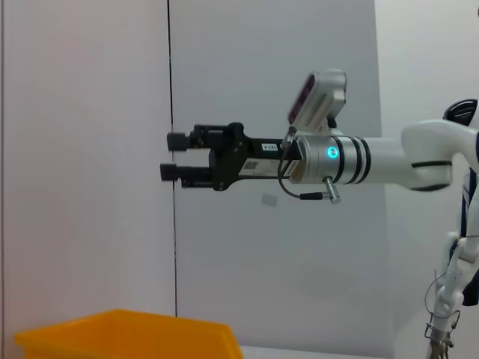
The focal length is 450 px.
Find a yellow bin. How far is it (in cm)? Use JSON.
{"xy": [115, 334], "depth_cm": 57.3}
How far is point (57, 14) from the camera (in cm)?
64.6
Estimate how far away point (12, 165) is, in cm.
55.3
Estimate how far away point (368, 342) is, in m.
0.76
